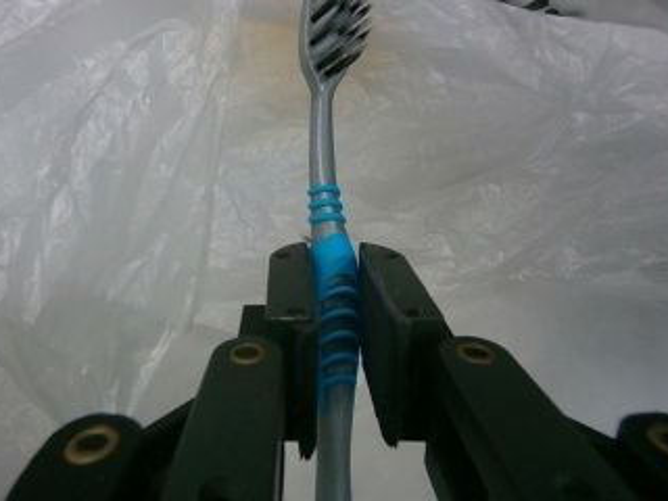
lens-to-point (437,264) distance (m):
0.226
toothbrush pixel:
(326,209)
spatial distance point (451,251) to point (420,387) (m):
0.162
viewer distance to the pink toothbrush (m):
Not in this picture
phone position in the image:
Not in this picture
